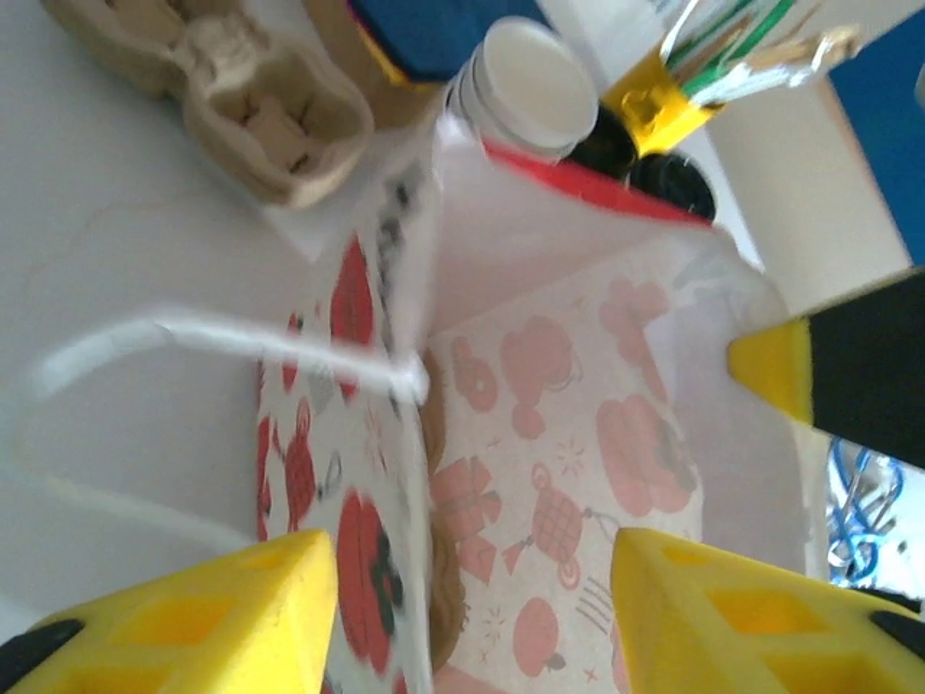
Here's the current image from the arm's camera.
Moving the red-and-white paper bag at pixel (577, 363) so it sits at the black lid at pixel (674, 182): farther from the camera, or closer to the camera?
A. closer
B. farther

B

To get the red-and-white paper bag at pixel (577, 363) onto the black lid at pixel (674, 182), is the required image direction down or up?
A. down
B. up

B

Quick check: is the red-and-white paper bag at pixel (577, 363) left or right of the hand in the frame?
A. right
B. left

A

Is moving the gripper left a move toward the black lid at pixel (674, 182)?
A. No
B. Yes

A

